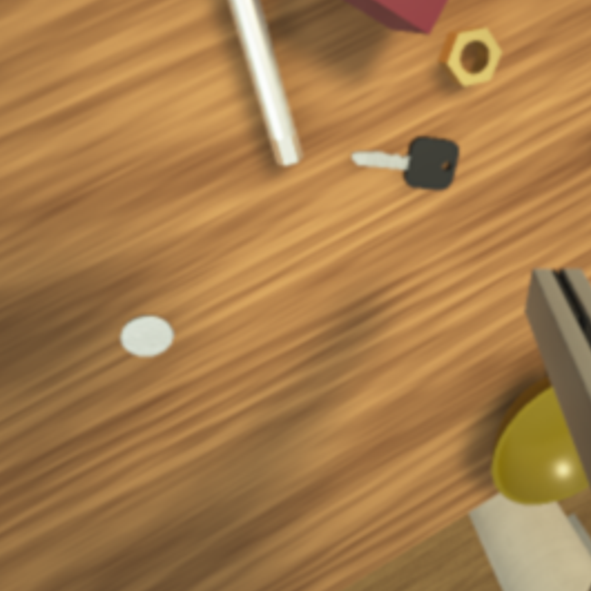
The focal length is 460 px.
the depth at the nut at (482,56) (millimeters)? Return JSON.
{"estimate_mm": 148}
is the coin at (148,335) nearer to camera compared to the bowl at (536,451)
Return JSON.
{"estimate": true}
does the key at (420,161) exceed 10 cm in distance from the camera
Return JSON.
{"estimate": true}
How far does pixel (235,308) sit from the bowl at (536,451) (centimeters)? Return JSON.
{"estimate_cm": 20.3}
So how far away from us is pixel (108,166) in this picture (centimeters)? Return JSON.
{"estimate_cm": 16.8}
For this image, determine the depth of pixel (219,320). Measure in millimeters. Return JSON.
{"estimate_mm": 208}
